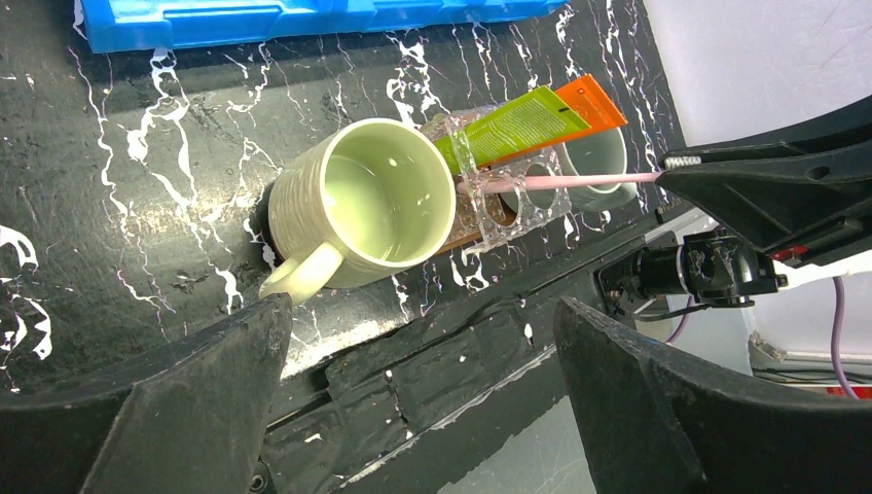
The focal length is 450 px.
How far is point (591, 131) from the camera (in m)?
0.304
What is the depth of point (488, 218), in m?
0.311
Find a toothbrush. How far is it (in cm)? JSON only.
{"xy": [498, 185], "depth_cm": 32.0}
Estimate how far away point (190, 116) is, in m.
0.312
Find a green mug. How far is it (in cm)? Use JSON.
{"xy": [361, 198], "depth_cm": 33.6}
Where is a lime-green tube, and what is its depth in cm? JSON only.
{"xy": [534, 118], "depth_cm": 27.3}
